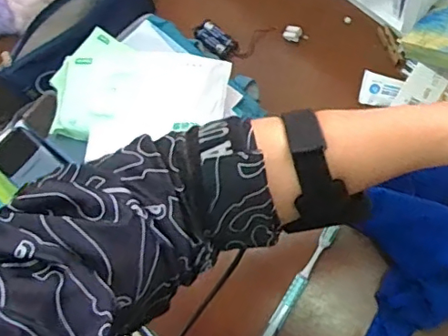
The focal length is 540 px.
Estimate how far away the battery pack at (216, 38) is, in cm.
75.5
